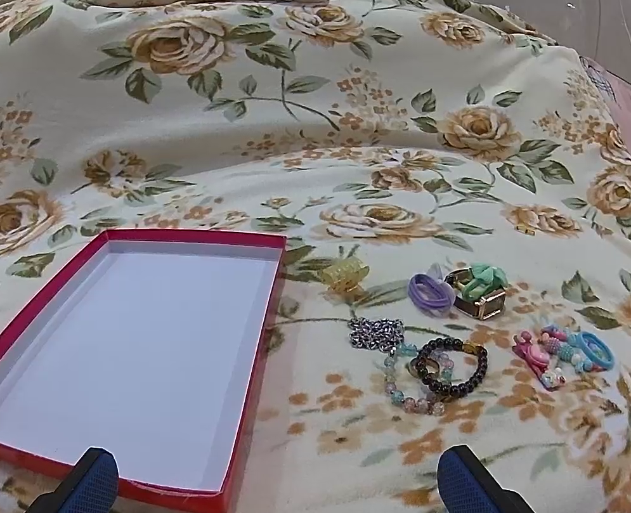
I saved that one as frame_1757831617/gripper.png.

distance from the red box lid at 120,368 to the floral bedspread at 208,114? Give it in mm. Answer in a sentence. Between the red box lid at 120,368 and the floral bedspread at 208,114, the distance is 472 mm.
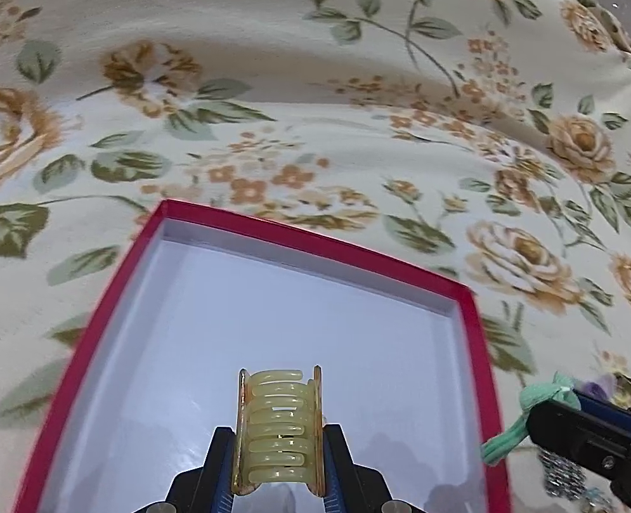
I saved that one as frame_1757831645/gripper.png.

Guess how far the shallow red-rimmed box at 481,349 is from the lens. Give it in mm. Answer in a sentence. As far as I can tell, the shallow red-rimmed box at 481,349 is 225 mm from the camera.
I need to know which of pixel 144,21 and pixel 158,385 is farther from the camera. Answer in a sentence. Given pixel 144,21 and pixel 158,385, the farther one from the lens is pixel 144,21.
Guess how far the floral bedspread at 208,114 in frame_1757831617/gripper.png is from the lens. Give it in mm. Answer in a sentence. The camera is separated from the floral bedspread at 208,114 in frame_1757831617/gripper.png by 605 mm.
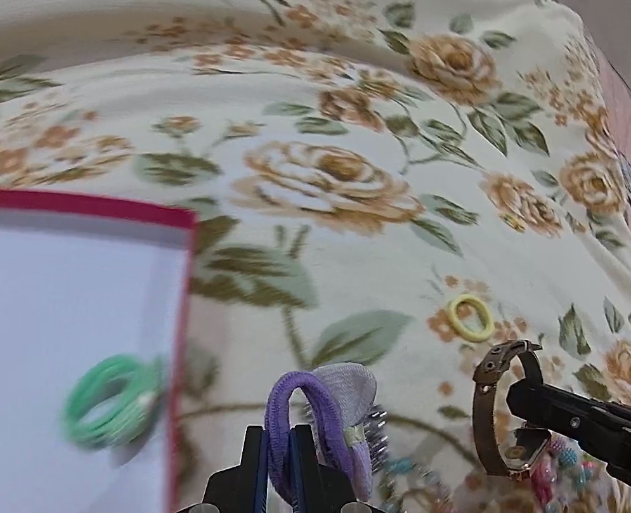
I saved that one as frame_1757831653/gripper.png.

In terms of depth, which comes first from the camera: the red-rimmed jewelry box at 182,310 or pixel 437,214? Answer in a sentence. Of the red-rimmed jewelry box at 182,310 and pixel 437,214, the lower depth value goes to the red-rimmed jewelry box at 182,310.
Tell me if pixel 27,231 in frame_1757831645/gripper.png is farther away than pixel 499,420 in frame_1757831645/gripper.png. yep
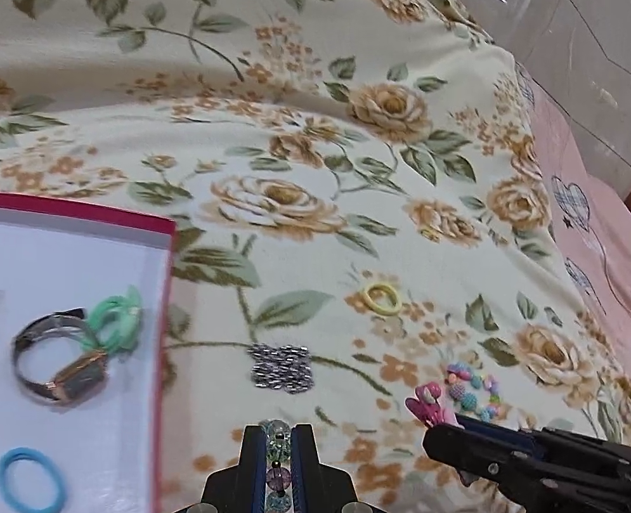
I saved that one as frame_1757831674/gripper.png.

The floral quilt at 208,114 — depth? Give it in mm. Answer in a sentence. The depth of the floral quilt at 208,114 is 527 mm.
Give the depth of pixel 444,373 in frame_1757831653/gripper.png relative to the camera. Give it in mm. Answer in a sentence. The z-distance from the camera to pixel 444,373 in frame_1757831653/gripper.png is 229 mm.
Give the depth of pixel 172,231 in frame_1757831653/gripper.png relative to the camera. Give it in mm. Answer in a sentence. Relative to the camera, pixel 172,231 in frame_1757831653/gripper.png sits at a depth of 224 mm.
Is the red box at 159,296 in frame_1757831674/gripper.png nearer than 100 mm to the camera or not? nope
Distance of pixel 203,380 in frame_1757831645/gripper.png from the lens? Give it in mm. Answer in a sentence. The distance from the camera to pixel 203,380 in frame_1757831645/gripper.png comes out to 181 mm.
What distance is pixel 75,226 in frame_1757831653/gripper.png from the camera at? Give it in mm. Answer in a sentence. As far as I can tell, pixel 75,226 in frame_1757831653/gripper.png is 206 mm from the camera.
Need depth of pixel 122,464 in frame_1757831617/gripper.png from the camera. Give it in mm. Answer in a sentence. From the lens, pixel 122,464 in frame_1757831617/gripper.png is about 191 mm away.
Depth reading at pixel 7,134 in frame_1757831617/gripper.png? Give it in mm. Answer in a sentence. In camera coordinates, pixel 7,134 in frame_1757831617/gripper.png has a depth of 476 mm.
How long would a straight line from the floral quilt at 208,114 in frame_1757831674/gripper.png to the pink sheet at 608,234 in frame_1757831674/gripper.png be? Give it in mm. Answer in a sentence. The distance separating the floral quilt at 208,114 in frame_1757831674/gripper.png and the pink sheet at 608,234 in frame_1757831674/gripper.png is roughly 1279 mm.
